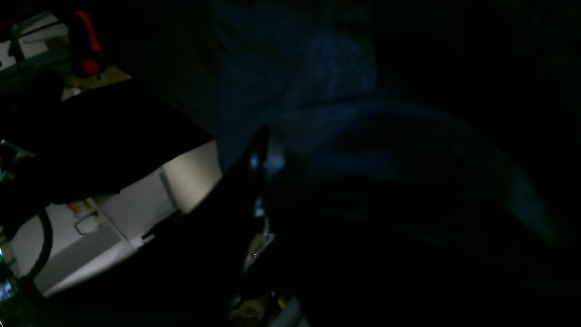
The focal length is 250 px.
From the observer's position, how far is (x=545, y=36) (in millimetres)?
78

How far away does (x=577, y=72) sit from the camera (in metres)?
0.08

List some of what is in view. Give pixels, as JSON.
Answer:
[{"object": "T-shirt", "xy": [308, 81]}]
